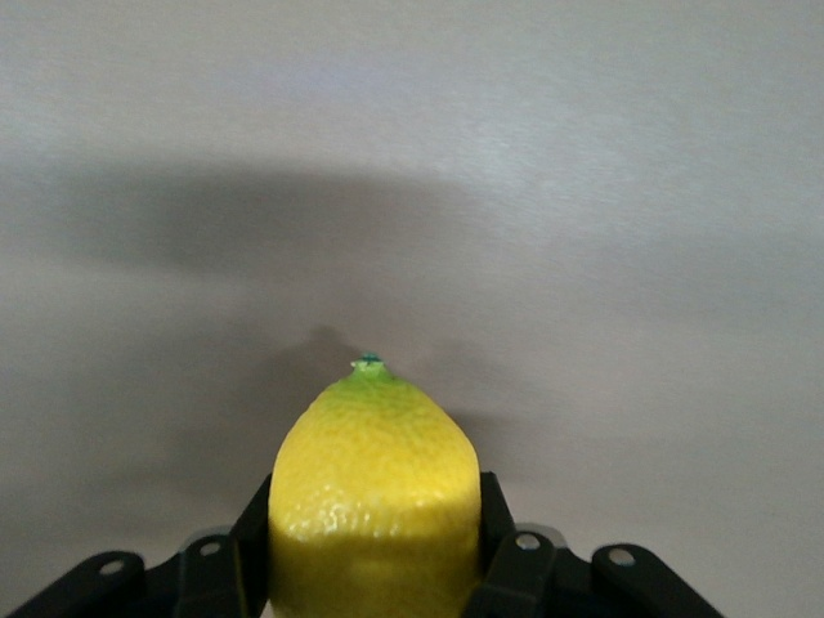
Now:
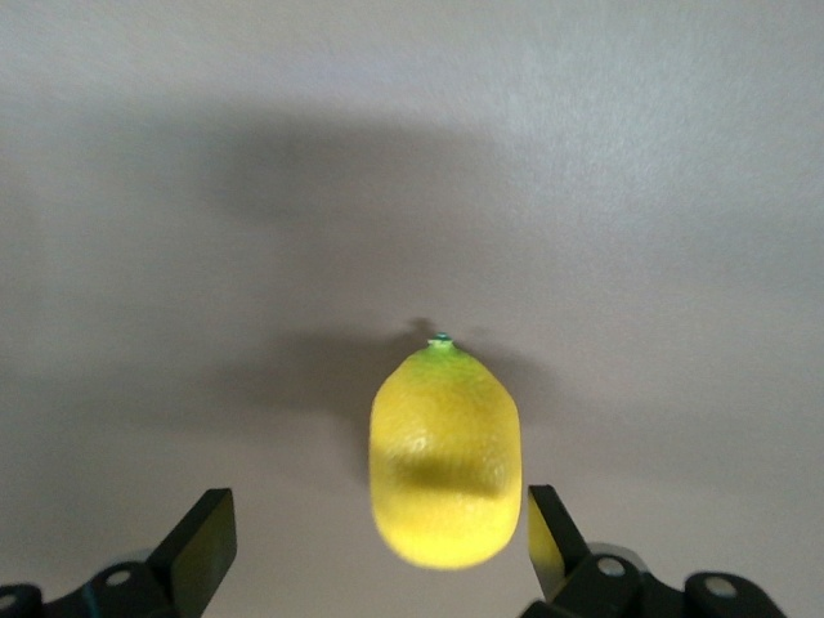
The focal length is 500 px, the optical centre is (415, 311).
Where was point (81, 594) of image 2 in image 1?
on the gripper
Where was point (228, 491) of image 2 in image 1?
on the gripper
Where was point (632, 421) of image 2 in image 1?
[515, 450]
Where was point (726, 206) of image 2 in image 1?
[587, 191]
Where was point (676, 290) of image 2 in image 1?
[544, 291]
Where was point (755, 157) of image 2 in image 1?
[610, 134]
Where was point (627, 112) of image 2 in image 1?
[462, 87]
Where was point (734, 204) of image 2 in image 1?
[595, 188]
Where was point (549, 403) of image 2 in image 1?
hidden
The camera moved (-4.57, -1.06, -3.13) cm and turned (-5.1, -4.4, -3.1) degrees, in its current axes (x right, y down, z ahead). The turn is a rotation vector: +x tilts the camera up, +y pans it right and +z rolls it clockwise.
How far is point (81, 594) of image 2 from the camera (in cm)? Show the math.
Same point in image 1: it moves with the camera, so can't triangulate
Depth ≈ 9.9 cm
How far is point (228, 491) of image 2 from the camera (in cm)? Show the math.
Same point in image 1: it moves with the camera, so can't triangulate
Depth ≈ 14.7 cm
